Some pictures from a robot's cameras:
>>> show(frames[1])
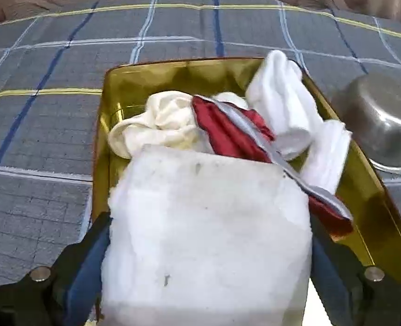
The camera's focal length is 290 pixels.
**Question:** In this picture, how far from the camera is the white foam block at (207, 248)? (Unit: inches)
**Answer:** 3.5

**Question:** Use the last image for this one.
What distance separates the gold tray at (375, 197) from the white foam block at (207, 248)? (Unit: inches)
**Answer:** 5.3

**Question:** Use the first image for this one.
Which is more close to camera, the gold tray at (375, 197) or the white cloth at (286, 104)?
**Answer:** gold tray

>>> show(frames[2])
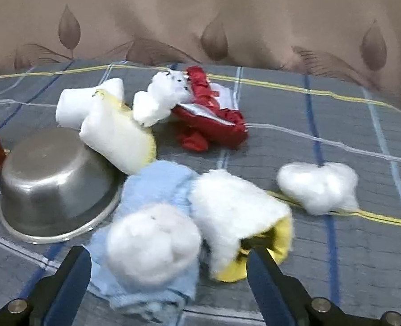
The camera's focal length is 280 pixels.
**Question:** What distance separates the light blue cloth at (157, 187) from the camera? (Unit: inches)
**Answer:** 7.3

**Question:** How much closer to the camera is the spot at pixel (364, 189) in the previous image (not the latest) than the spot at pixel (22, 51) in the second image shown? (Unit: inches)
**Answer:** 11.8

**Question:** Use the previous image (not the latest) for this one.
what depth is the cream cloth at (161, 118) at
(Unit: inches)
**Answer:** 8.2

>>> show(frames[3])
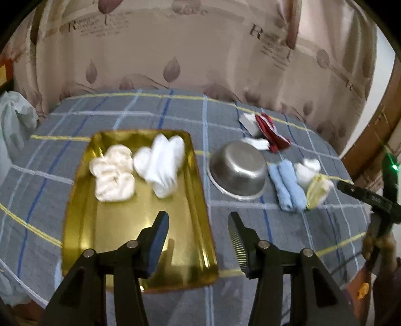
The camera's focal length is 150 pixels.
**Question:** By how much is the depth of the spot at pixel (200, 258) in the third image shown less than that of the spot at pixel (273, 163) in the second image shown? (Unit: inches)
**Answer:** 3.6

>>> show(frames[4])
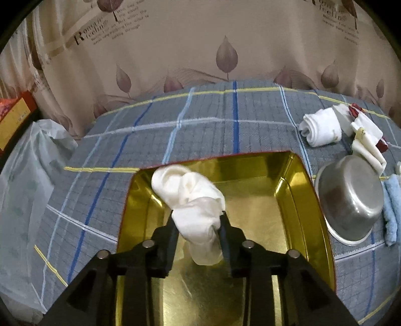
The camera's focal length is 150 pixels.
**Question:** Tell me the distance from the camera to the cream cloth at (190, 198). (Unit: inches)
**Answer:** 4.6

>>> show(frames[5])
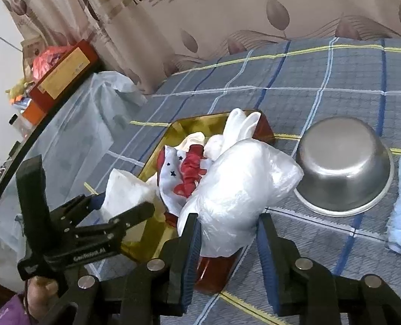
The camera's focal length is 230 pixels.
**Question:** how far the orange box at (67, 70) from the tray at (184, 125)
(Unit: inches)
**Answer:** 31.0

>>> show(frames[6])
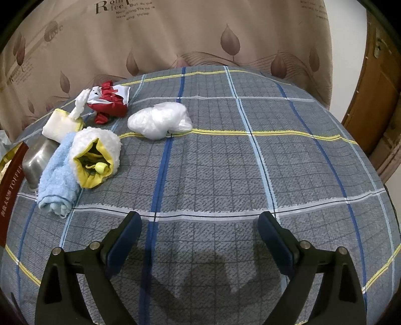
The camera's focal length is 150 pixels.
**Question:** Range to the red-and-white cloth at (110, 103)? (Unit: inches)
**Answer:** 7.7

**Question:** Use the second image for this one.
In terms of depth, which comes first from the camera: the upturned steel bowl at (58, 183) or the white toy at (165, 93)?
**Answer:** upturned steel bowl

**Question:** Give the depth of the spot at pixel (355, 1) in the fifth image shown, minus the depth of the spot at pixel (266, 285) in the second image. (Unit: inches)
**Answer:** 7.2

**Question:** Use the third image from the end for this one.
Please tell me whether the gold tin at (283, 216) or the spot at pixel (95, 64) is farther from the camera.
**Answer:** spot at pixel (95, 64)

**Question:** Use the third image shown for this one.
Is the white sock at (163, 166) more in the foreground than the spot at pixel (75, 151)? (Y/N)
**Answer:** Y

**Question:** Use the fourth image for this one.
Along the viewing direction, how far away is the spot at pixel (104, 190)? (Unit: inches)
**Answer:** 8.4

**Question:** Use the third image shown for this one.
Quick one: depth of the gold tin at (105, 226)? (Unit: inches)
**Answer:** 7.0

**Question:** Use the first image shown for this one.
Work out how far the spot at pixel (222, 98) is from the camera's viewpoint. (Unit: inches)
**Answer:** 8.9

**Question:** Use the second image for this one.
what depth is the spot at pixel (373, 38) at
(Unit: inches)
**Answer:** 13.9

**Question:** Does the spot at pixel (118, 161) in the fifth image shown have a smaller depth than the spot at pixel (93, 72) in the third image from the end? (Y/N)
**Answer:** N

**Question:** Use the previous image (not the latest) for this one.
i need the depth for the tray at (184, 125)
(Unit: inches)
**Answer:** 15.6

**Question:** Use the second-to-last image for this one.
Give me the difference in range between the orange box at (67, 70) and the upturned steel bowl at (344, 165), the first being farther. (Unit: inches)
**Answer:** 25.6

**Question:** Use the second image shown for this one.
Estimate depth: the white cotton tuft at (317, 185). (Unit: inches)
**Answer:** 7.8

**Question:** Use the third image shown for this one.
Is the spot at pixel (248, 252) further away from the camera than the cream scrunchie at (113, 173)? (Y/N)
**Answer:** N

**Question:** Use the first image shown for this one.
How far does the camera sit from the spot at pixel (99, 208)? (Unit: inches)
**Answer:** 5.8

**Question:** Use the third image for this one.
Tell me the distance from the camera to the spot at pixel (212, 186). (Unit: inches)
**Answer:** 10.2

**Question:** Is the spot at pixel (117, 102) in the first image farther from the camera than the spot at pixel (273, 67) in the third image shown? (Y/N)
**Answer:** N

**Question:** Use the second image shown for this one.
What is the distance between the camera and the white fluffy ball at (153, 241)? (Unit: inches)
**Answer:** 4.7

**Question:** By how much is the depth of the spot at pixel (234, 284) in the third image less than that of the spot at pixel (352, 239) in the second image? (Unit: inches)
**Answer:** 1.4

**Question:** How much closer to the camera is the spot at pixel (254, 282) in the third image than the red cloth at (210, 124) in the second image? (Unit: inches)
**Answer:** 3.4

